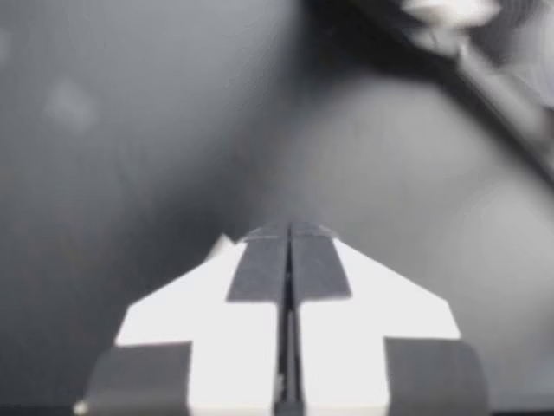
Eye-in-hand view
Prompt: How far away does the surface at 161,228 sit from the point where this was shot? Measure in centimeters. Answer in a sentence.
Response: The surface at 161,228 sits 27.5 cm from the camera.

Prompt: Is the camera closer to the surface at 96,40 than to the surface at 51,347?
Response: No

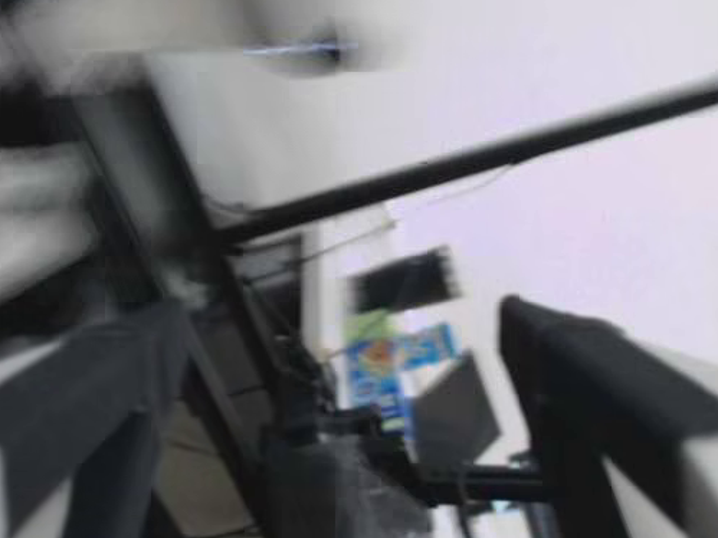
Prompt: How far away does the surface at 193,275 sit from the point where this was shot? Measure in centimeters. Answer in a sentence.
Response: The surface at 193,275 sits 74.7 cm from the camera.

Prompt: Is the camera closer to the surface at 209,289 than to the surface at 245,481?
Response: No

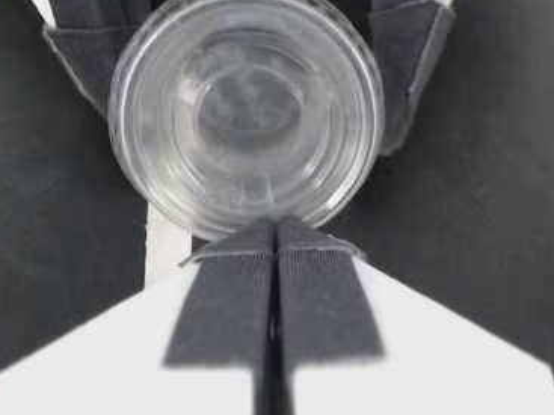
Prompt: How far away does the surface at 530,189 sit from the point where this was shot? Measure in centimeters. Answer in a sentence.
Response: The surface at 530,189 sits 19.1 cm from the camera.

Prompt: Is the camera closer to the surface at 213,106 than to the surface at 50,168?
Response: Yes

